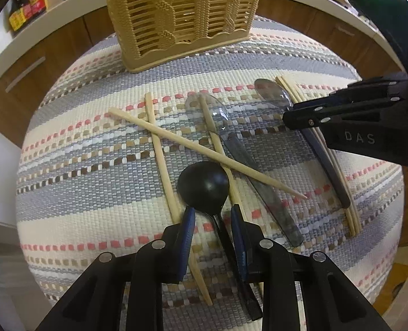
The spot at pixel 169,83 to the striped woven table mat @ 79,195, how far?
About 15 cm.
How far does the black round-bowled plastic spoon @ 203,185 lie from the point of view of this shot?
Depth: 13 cm.
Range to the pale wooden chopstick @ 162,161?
Roughly 14 cm.
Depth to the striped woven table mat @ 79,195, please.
About 13 cm from the camera.
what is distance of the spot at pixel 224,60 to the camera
Roughly 19 cm from the viewpoint.
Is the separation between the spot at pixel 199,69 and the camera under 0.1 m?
Nope
